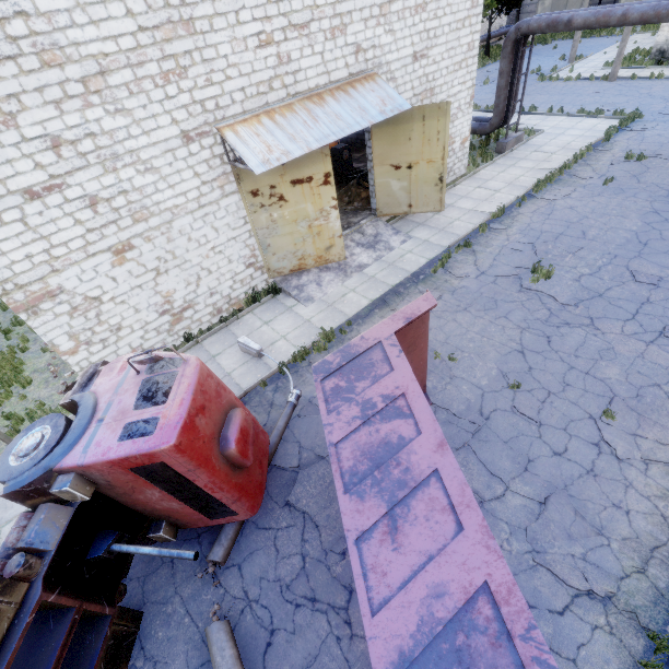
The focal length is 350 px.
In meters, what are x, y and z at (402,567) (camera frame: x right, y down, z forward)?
(0.68, 2.33, 3.47)

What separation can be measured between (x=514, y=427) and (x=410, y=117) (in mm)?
10729

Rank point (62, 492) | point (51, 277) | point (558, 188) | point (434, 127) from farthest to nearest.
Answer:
point (558, 188), point (434, 127), point (51, 277), point (62, 492)

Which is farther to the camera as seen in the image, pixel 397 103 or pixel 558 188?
pixel 558 188

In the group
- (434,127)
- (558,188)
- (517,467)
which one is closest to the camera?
(517,467)

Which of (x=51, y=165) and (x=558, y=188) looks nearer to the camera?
(x=51, y=165)

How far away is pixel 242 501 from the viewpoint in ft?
20.4

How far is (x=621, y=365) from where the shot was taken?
27.4 feet

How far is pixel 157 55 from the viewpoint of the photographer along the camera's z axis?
26.1 ft

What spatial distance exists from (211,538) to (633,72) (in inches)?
1522

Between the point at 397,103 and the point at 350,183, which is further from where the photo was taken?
the point at 350,183

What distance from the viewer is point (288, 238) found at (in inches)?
470

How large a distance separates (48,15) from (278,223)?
6.49 metres

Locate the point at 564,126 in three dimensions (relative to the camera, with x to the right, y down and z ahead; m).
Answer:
(13.21, -11.95, 20.37)

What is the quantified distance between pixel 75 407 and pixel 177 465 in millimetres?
2817

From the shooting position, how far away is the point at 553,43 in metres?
39.5

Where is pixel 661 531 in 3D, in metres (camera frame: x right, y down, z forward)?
(5.51, 3.33, 5.91)

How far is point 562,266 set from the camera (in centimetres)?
1135

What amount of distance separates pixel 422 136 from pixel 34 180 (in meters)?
11.5

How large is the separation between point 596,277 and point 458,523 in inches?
408

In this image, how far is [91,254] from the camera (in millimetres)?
8773

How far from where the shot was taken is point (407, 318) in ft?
19.8

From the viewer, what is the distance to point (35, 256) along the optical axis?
8.07m
